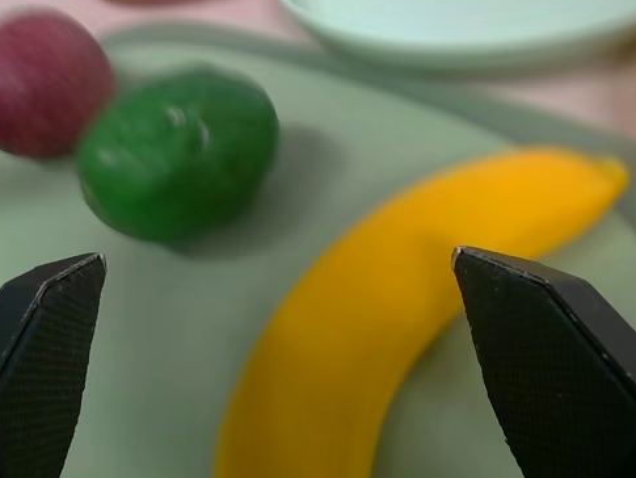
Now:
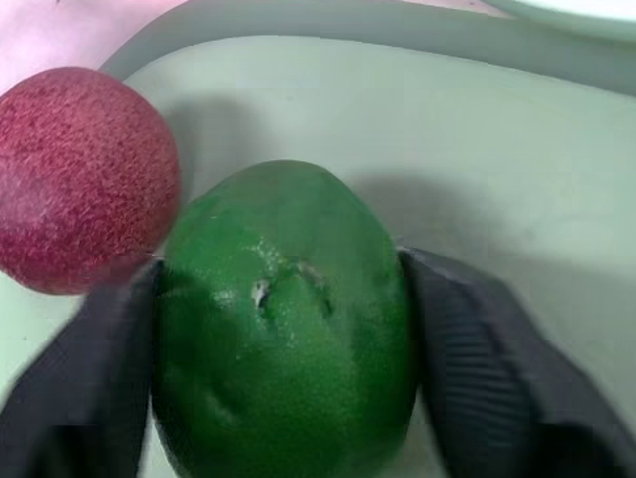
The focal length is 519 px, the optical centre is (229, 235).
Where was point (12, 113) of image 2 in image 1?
[5, 39]
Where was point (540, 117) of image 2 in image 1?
[329, 107]
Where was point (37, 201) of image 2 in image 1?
[9, 89]
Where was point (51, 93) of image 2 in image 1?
[34, 34]
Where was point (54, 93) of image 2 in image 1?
[36, 35]
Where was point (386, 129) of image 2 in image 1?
hidden
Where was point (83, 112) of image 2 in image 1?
[52, 48]
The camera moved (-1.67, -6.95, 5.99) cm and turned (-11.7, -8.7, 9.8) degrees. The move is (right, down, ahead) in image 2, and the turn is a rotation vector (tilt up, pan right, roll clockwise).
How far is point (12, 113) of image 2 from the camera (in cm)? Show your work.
Match in image 1: (5, 39)
Lens distortion: small
Without the rotation = (5, 39) rotated by (11.7, 8.7, -9.8) degrees = (37, -39)
Disparity in y = -39 − 113 = -152 px
Pixels from centre = -39 − 235 = -274 px
Depth = (focal length × move down − pixels from centre × move ahead) ÷ disparity = (519 × (-6.95) − (-274) × 5.99) ÷ (-152) = (-3607.05 − (-1641.26)) ÷ (-152) = -1965.79 ÷ (-152) = 12.9 cm
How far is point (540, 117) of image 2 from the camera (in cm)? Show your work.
Match in image 1: (329, 107)
Lens distortion: small
Without the rotation = (329, 107) rotated by (11.7, 8.7, -9.8) degrees = (389, -46)
Disparity in y = -46 − 117 = -163 px
Pixels from centre = -46 − 235 = -281 px
Depth = (focal length × move down − pixels from centre × move ahead) ÷ disparity = (519 × (-6.95) − (-281) × 5.99) ÷ (-163) = (-3607.05 − (-1683.19)) ÷ (-163) = -1923.86 ÷ (-163) = 11.8 cm
